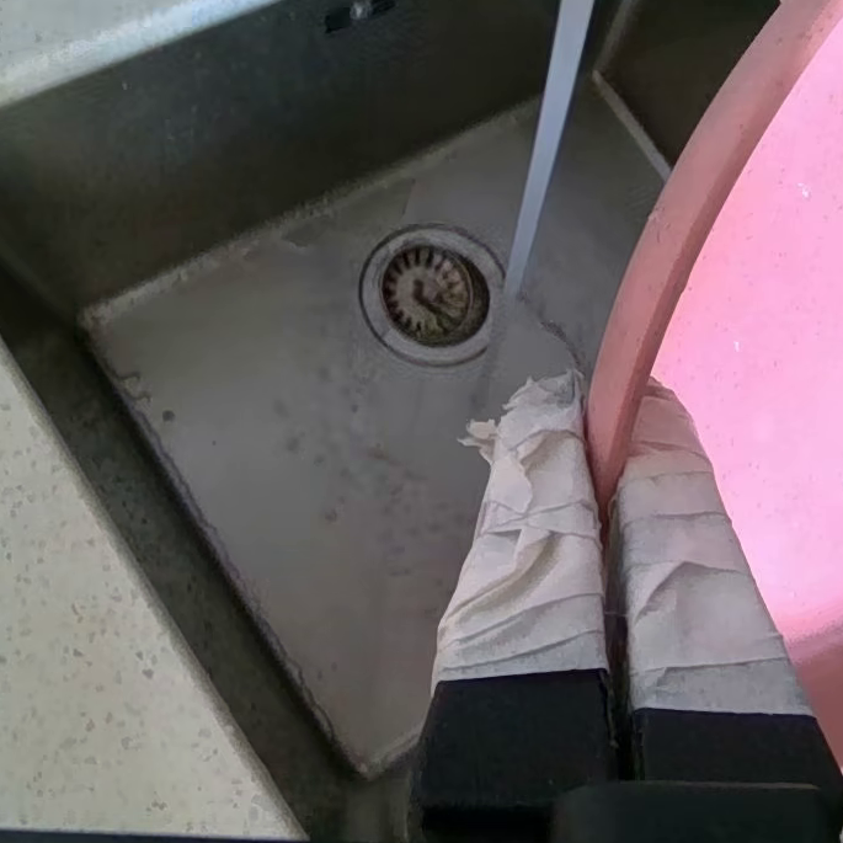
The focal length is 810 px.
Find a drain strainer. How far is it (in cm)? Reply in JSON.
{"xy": [433, 275], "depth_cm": 61.1}
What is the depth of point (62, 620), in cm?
30.3
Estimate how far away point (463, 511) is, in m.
0.57
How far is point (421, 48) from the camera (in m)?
0.53
